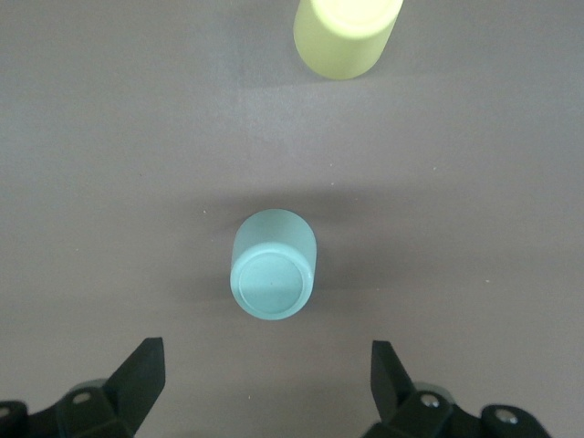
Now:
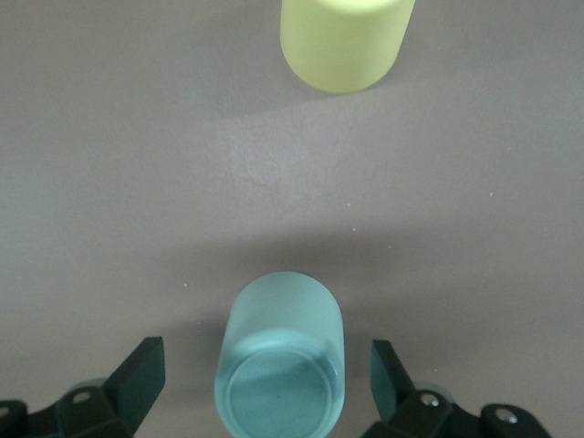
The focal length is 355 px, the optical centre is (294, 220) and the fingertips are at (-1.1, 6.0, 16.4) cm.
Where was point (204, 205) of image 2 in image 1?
[223, 154]
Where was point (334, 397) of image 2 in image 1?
[306, 288]
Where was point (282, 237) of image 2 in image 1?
[279, 184]
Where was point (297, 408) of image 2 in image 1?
[282, 291]
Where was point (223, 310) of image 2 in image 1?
[230, 232]
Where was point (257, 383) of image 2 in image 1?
[258, 275]
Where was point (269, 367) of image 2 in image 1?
[265, 266]
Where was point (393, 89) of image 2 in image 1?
[374, 81]
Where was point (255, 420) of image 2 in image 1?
[255, 297]
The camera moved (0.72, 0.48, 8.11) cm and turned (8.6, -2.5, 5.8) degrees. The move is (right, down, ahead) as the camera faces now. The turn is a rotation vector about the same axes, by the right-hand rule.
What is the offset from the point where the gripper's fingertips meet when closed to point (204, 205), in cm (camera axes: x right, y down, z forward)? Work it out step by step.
Same point in image 1: (223, 154)
Lens distortion: small
With the camera's turn undone = (223, 154) rotated by (-8.6, 2.5, -5.8) degrees = (236, 215)
Parallax in x = 236 − 204 = 32 px
Pixels from centre = 236 − 294 = -58 px
Depth = (focal length × move right − pixels from centre × move ahead) / parallax = (355 × 0.72 − (-58) × 8.11) / 32 = (255.6 − (-470.38)) / 32 = 725.98 / 32 = 22.7 cm
Right of the camera = (x − centre x) × depth / focal length = (204 − 294) × 22.7 / 355 = -5.8 cm
Down from the camera = (y − centre y) × depth / focal length = (205 − 220) × 22.7 / 355 = -1.0 cm
Offset = (right, down, depth) − fingertips = (-5.8, -1.0, 22.7) − (-1.1, 6.0, 16.4) = (-4.7, -7.0, 6.3) cm
Between the fingers? no
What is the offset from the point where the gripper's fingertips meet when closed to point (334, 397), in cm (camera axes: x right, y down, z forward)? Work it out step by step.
Same point in image 1: (306, 288)
Lens distortion: small
With the camera's turn undone = (306, 288) rotated by (-8.6, 2.5, -5.8) degrees = (332, 343)
Parallax in y = 343 − 397 = -54 px
Pixels from centre = 343 − 220 = 123 px
Depth = (focal length × move down − pixels from centre × move ahead) / parallax = (355 × 0.48 − 123 × 8.11) / (-54) = (170.4 − 997.53) / (-54) = -827.13 / (-54) = 15.3 cm
Right of the camera = (x − centre x) × depth / focal length = (334 − 294) × 15.3 / 355 = 1.7 cm
Down from the camera = (y − centre y) × depth / focal length = (397 − 220) × 15.3 / 355 = 7.6 cm
Offset = (right, down, depth) − fingertips = (1.7, 7.6, 15.3) − (-1.1, 6.0, 16.4) = (2.8, 1.6, -1.1) cm
Between the fingers? maybe
